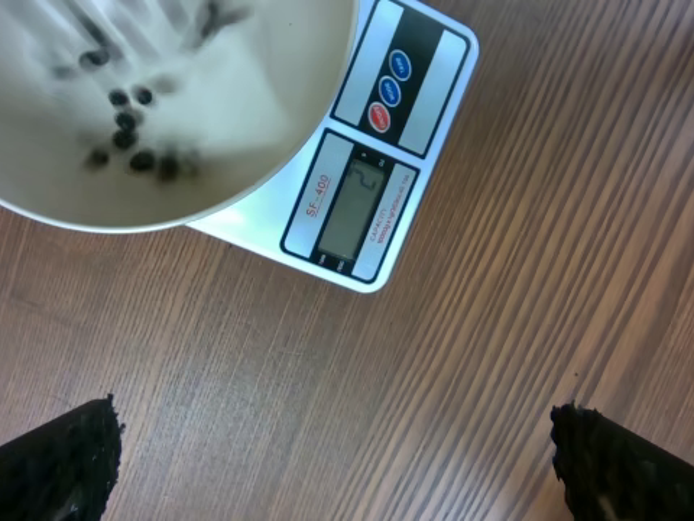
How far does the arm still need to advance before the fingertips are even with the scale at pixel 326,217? Roughly 0.164 m.
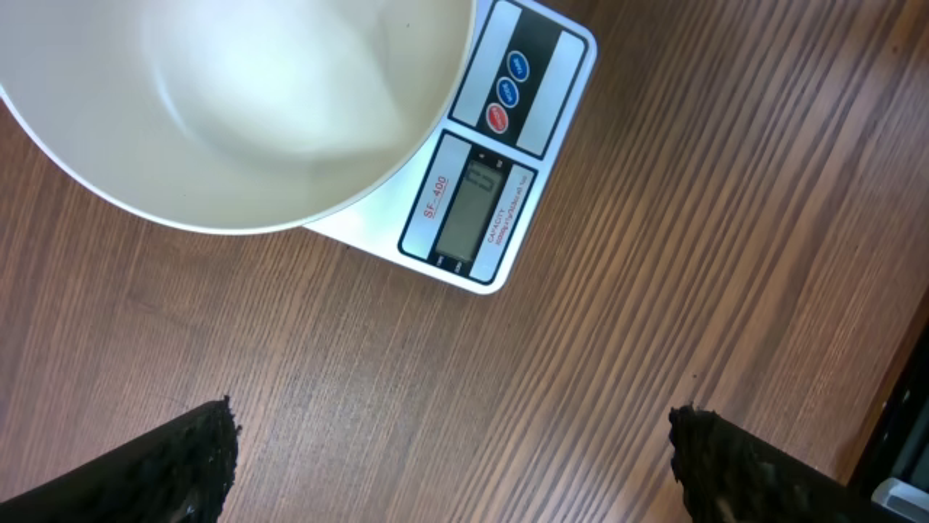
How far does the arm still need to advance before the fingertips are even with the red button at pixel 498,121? Roughly 0.184 m.
